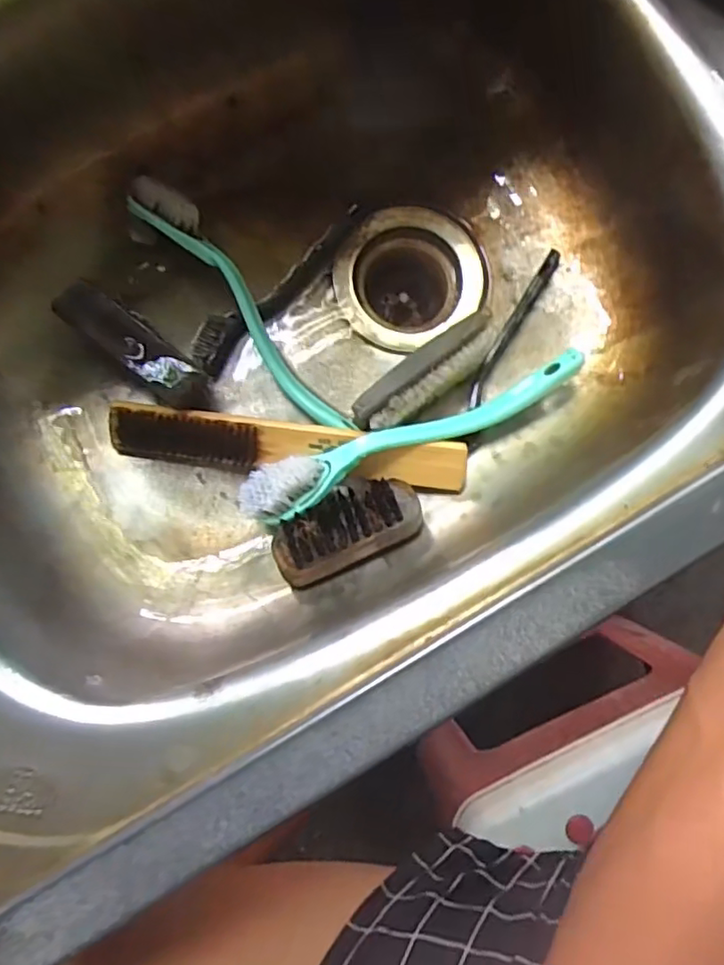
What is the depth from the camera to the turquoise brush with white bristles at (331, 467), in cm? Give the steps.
Opposite edges: (239, 498), (581, 367)
Real span parallel to the image plane: about 24.3 cm
Span in the image = sqrt((581 - 239)^2 + (498 - 367)^2) = 366 px
Focal length: about 610 px
Depth = focal length * real span / span in the image = 610 * 24.3 / 366 = 40.5 cm
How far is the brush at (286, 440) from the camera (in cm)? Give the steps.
Opposite edges: (108, 428), (467, 471)
Real span parallel to the image plane: about 24.0 cm
Span in the image = sqrt((467 - 108)^2 + (471 - 428)^2) = 362 px
Depth = focal length * real span / span in the image = 610 * 24.0 / 362 = 40.4 cm
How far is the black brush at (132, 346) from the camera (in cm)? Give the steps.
Opposite edges: (68, 287), (209, 409)
Real span parallel to the image plane: about 11.9 cm
Span in the image = sqrt((209 - 68)^2 + (409 - 287)^2) = 186 px
Depth = focal length * real span / span in the image = 610 * 11.9 / 186 = 39.0 cm
